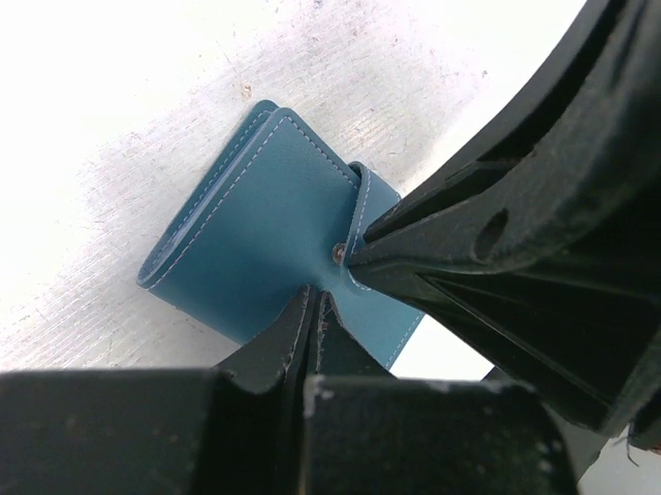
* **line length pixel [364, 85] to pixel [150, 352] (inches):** 5
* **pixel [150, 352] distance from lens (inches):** 6
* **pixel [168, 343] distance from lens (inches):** 6
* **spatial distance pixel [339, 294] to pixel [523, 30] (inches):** 6
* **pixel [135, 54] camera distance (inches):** 5
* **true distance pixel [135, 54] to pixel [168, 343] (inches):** 4
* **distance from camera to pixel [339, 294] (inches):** 6
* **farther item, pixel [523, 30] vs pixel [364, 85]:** pixel [523, 30]
